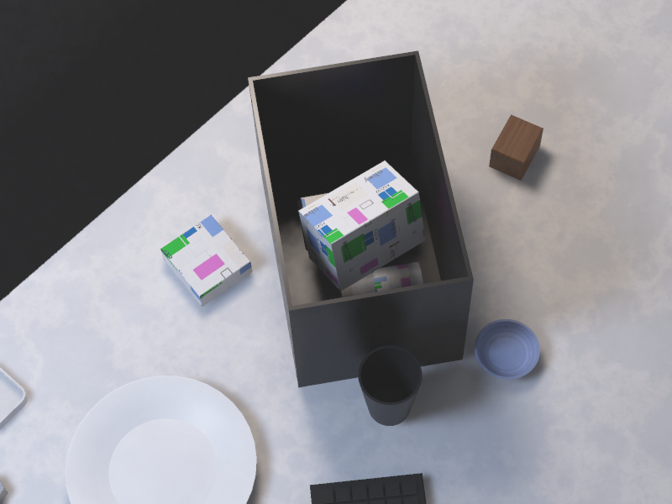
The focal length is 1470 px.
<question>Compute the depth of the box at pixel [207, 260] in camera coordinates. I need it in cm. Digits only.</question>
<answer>179</answer>
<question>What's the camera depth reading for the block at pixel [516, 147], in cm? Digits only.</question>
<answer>184</answer>
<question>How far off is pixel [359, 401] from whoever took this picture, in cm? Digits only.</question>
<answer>174</answer>
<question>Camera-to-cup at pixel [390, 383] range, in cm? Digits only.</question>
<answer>173</answer>
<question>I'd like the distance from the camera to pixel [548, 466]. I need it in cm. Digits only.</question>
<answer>170</answer>
